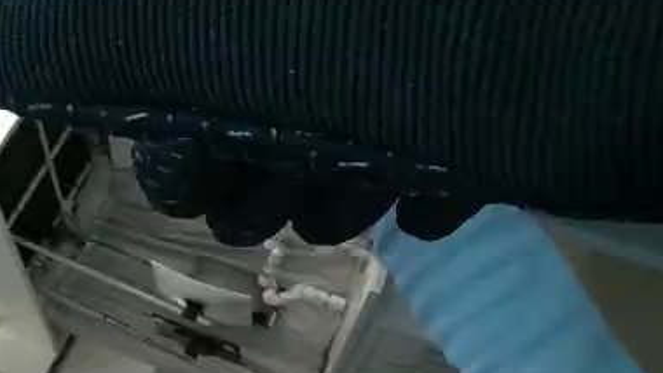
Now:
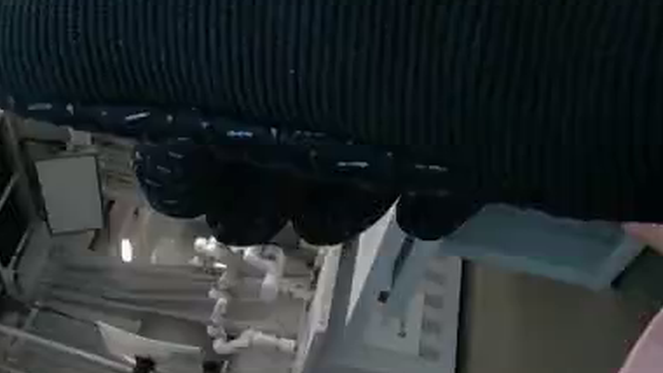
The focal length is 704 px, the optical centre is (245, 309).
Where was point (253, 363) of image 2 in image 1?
[301, 317]
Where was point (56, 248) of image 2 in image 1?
[116, 183]
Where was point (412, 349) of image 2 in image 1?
hidden
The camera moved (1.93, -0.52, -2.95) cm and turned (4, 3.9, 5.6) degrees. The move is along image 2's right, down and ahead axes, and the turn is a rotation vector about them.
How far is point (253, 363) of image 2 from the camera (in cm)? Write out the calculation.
In image 1: (301, 317)
Lens distortion: small
With the camera's turn undone = (301, 317) rotated by (-4, -3.9, -5.6) degrees = (256, 363)
Parallax in x = 256 − 253 = 3 px, too small to triangulate
Depth ≈ 461.1 cm
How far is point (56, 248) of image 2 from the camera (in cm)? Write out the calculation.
In image 1: (116, 183)
Lens distortion: small
With the camera's turn undone = (116, 183) rotated by (-4, -3.9, -5.6) degrees = (58, 247)
Parallax in x = 58 − 56 = 2 px, too small to triangulate
Depth ≈ 486.8 cm
